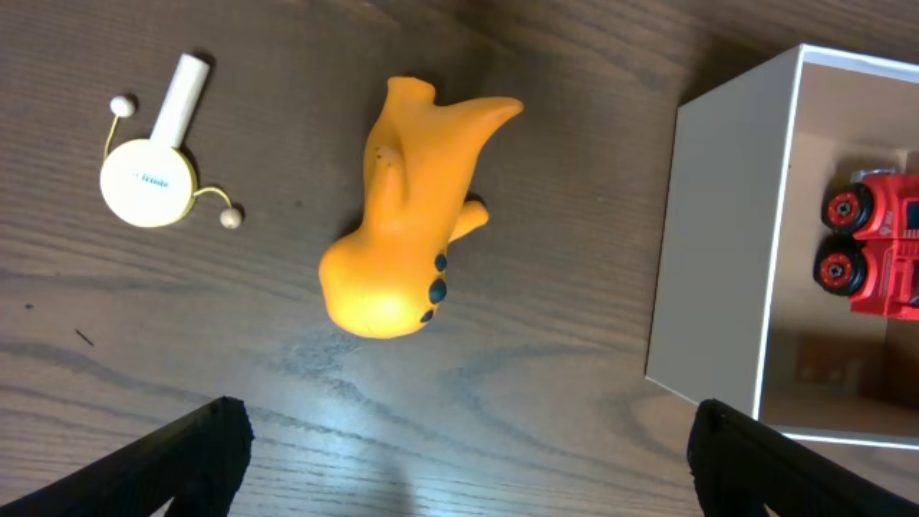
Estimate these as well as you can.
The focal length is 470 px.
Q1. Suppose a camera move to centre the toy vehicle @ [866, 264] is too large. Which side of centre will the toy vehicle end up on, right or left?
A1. left

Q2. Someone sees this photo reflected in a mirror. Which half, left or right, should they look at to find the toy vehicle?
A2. left

